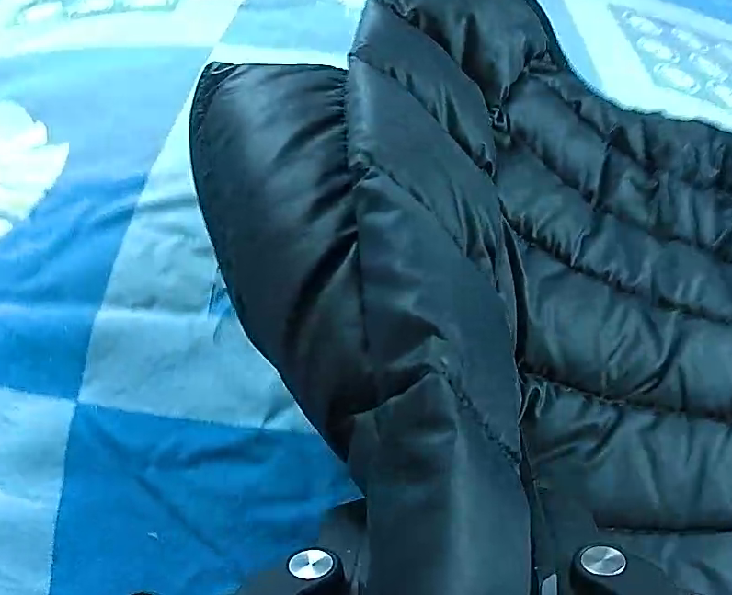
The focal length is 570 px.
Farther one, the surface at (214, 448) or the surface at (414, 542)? surface at (214, 448)
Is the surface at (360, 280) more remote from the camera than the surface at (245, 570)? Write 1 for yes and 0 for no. 0
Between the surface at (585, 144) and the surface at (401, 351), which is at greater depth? surface at (585, 144)
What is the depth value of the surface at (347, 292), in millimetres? 112
